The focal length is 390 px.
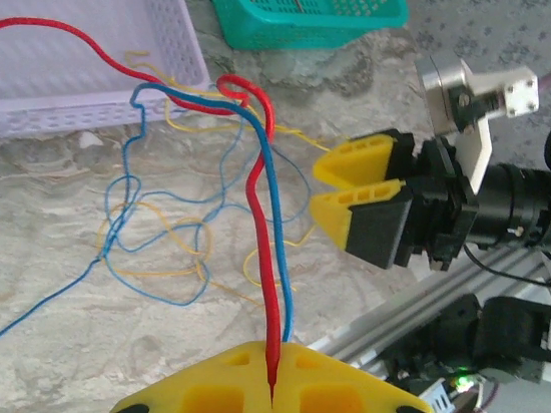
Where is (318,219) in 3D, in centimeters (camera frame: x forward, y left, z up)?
(27.6, -3.0, -0.9)

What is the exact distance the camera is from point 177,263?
40.3 centimetres

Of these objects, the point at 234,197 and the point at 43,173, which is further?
the point at 234,197

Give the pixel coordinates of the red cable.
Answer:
[253,195]

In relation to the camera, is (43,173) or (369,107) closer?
(43,173)

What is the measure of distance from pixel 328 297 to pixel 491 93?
31.5 cm

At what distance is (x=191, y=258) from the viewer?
0.412 m

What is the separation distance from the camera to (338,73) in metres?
0.594

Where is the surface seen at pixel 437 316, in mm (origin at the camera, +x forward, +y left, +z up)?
(543, -224, -152)

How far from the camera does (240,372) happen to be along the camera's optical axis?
0.074 metres

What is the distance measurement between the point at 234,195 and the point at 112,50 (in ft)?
0.689

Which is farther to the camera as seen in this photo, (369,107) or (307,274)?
(369,107)

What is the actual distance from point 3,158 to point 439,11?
0.746 meters

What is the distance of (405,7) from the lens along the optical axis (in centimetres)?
53.6

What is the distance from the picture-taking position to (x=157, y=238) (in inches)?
15.79

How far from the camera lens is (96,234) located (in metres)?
0.375

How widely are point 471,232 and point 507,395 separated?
451mm

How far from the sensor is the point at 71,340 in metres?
0.340
